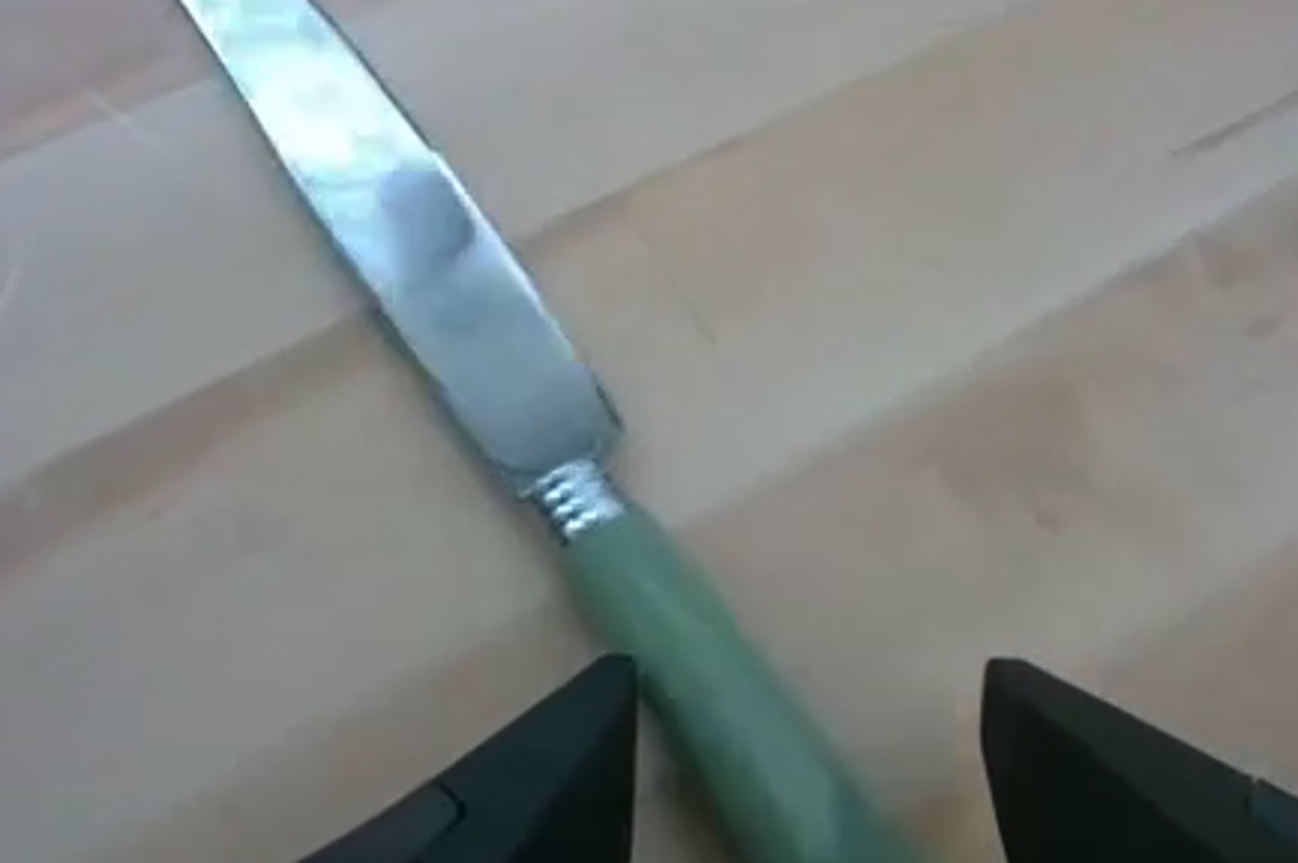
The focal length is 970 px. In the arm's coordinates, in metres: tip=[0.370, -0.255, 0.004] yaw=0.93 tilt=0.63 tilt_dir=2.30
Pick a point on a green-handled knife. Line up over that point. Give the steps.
Green-handled knife: pixel (660, 621)
Going straight down, the gripper lands at: (802, 702)
Offset right in the picture ≈ -0.017 m
Offset up in the picture ≈ 0.010 m
Picture right, in the arm's axes = (cos(yaw), sin(yaw)) = (cos(0.93), sin(0.93)) = (0.598, 0.802)
Picture up, in the arm's axes = (-sin(yaw), cos(yaw)) = (-0.802, 0.598)
Move = offset right * picture right + offset up * picture up = -0.017 * (0.598, 0.802) + 0.010 * (-0.802, 0.598) = (-0.018, -0.008) m
Goal = tip + move = (0.370, -0.255) + (-0.018, -0.008) = (0.352, -0.263) m
Length of the move = sqrt((-0.018)^2 + (-0.008)^2) = 0.01970 m
Lined up before the move (within 0.02 m)? 0.01970 < 0.02, so yes
